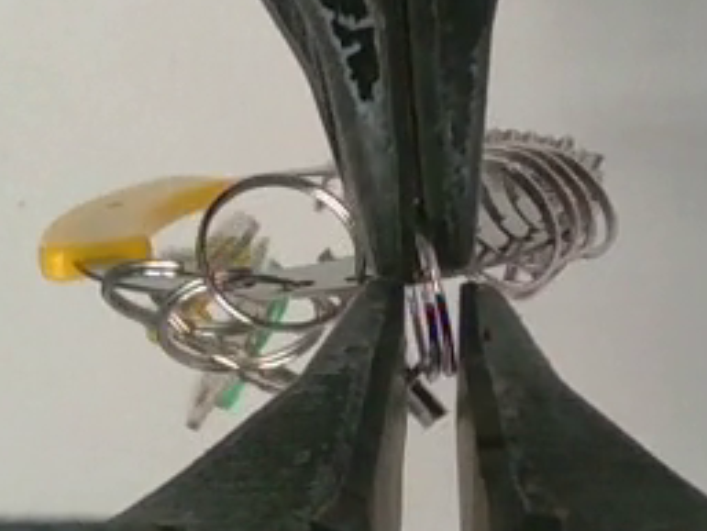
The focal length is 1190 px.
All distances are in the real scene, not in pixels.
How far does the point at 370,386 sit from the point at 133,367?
0.958 feet

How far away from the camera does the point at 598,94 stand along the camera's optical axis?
0.399 metres

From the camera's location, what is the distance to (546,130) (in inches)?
15.71

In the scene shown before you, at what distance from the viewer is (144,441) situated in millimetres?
396

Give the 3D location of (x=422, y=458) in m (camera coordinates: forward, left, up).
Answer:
(0.415, -0.025, -0.066)

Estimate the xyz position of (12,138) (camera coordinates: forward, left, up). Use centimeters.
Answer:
(36.8, 10.3, 3.9)

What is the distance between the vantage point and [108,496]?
0.398 metres

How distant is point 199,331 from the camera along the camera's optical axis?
6.66 inches

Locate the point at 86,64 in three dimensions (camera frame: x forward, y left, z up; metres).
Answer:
(0.366, 0.081, 0.062)

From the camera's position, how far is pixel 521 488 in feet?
0.280

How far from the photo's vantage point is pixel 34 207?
1.225 ft

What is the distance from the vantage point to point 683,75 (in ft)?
1.320

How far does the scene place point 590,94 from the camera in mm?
398
